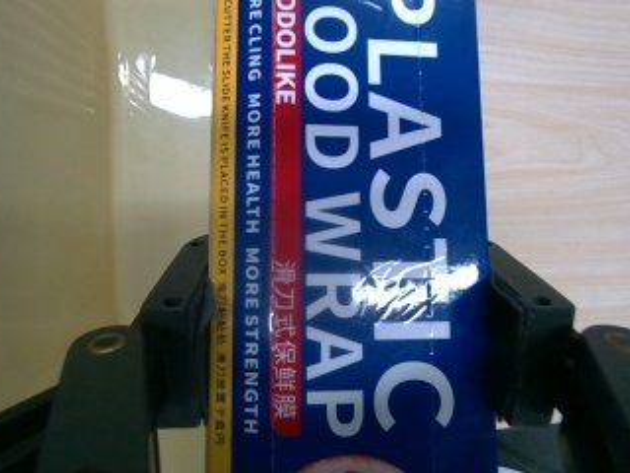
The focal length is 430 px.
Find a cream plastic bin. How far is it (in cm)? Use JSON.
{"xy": [71, 123], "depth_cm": 22.6}
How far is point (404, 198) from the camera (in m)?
0.09
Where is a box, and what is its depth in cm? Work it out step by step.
Pixel: (349, 227)
Edge pixels: (211, 236), (485, 236)
Size in pixels = 485 - 211 = 274 px
Physical size ≈ 5.5 cm
Depth = focal length × physical size / size in pixels = 430 × 5.5 / 274 = 8.6 cm
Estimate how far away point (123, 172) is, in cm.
28.4
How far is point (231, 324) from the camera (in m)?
0.08
